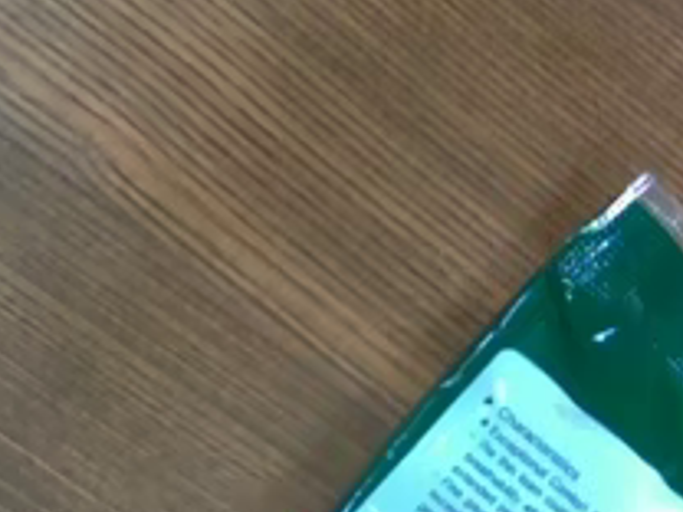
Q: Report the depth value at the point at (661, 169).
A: 10.0 in.
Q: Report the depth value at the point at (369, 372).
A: 9.5 in.
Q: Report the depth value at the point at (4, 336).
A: 8.8 in.
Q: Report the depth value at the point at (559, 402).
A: 9.4 in.
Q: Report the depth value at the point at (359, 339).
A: 9.5 in.
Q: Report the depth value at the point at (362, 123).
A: 9.4 in.
